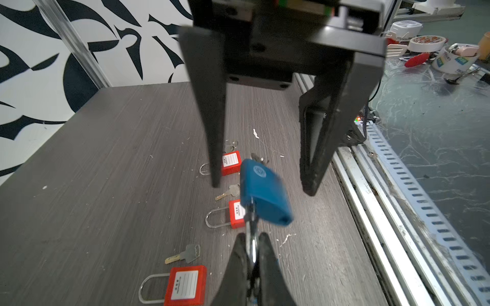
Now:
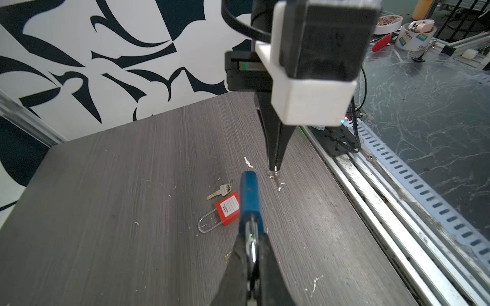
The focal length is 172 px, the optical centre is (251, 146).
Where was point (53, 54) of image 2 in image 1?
[120, 11]
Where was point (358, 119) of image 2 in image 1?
[370, 121]
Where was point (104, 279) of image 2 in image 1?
[117, 188]
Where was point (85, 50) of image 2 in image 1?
[145, 12]
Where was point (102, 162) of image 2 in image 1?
[136, 107]
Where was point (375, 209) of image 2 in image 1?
[362, 197]
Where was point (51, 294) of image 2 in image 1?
[78, 187]
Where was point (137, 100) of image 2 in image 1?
[175, 66]
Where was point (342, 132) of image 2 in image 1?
[351, 127]
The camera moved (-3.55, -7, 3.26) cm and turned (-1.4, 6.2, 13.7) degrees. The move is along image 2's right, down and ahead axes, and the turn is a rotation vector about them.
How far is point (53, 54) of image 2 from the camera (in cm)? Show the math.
Match in image 1: (120, 11)
Lens distortion: small, but non-square pixels can throw off triangulation
Estimated depth ≈ 43.3 cm
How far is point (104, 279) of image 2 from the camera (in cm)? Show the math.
Match in image 1: (117, 188)
Lens distortion: small, but non-square pixels can throw off triangulation
Estimated depth ≈ 28.6 cm
